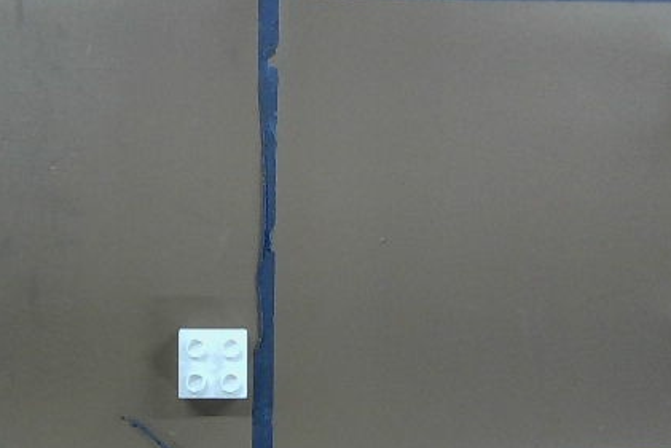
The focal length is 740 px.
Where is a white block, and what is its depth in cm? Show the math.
Location: (211, 354)
Opposite edges: (213, 329), (213, 397)
Size in the image = 397 − 329 = 68 px
Real size ≈ 3.1 cm
Depth = focal length × real size / size in the image = 740 × 3.1 / 68 = 33.7 cm
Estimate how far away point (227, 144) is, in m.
0.36
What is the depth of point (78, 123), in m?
0.35
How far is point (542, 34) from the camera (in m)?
0.37
